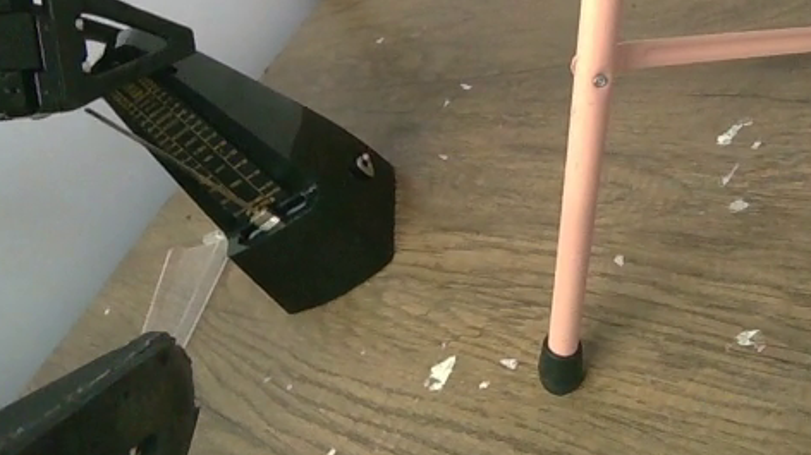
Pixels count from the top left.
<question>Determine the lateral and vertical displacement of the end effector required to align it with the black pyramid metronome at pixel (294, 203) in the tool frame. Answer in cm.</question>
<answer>Move the gripper 13.4 centimetres left and 14.9 centimetres down.</answer>
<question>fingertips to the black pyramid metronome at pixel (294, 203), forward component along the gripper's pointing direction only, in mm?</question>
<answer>I'd say 294 millimetres.</answer>
